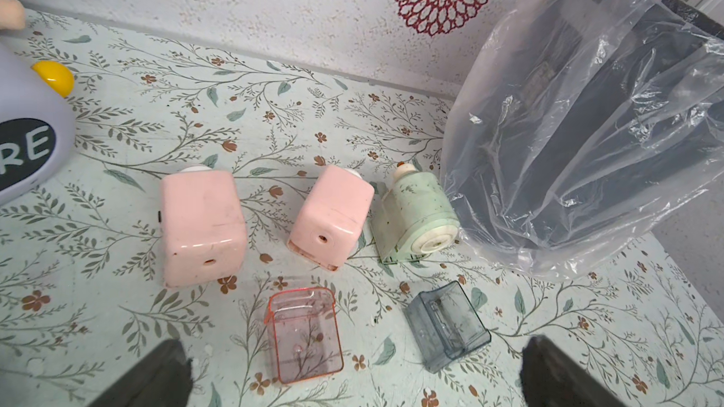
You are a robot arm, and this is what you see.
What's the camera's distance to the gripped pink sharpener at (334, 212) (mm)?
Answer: Around 289 millimetres.
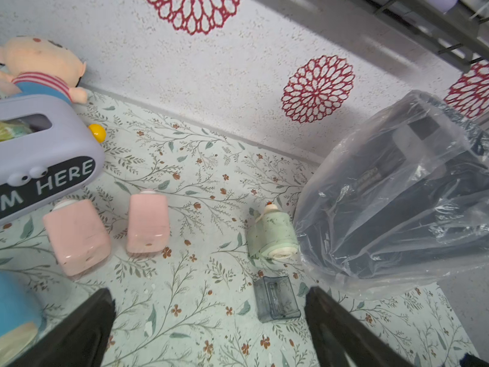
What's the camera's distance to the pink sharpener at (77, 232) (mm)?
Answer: Around 230 millimetres.
